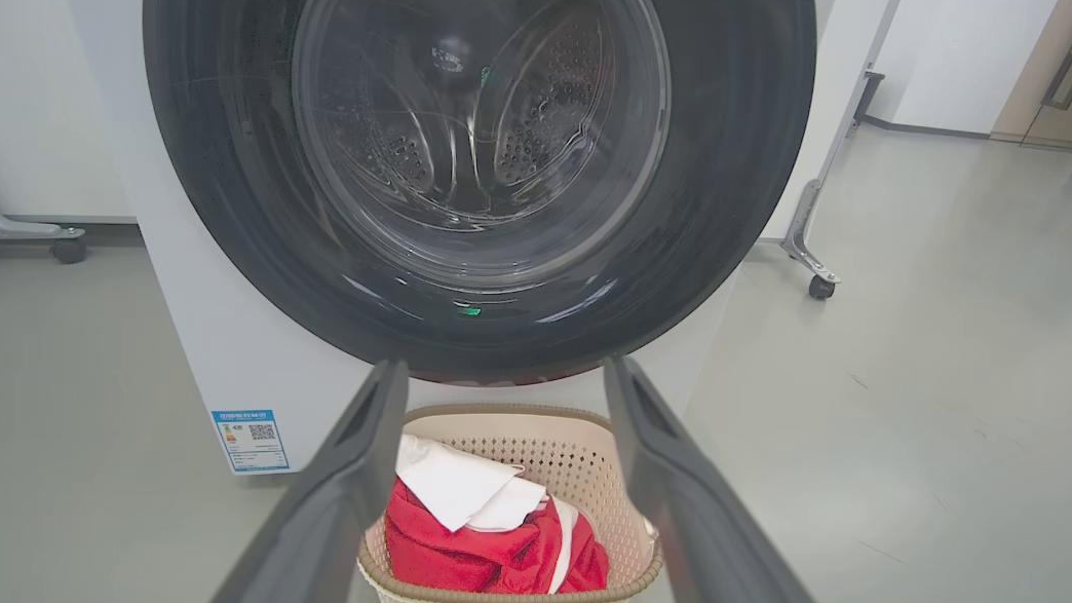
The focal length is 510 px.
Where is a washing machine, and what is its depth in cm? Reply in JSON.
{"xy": [454, 120], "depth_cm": 44.9}
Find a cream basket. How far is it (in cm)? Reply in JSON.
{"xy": [545, 439], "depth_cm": 57.5}
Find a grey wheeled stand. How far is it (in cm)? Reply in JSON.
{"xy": [824, 281], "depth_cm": 110.4}
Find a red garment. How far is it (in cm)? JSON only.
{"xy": [463, 562], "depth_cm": 47.0}
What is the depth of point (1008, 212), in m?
1.74
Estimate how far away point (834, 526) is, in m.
0.62
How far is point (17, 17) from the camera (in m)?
0.83
